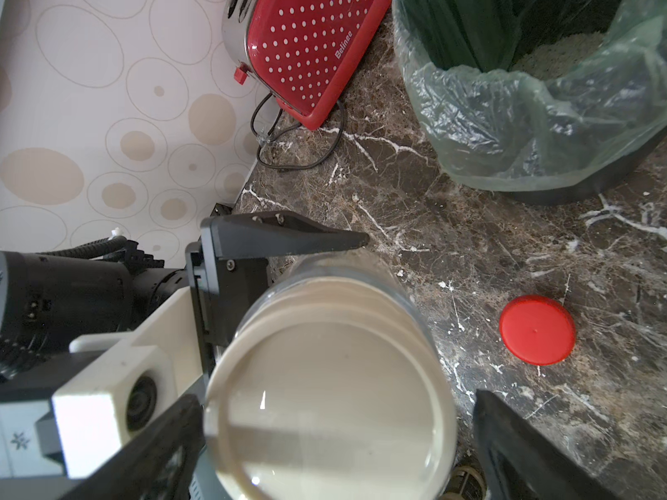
The lid near (536, 325) appears at a camera distance of 29.9 cm.
I need to move sideways to line up with the lid near (536, 325), and the move is 21.2 cm right.
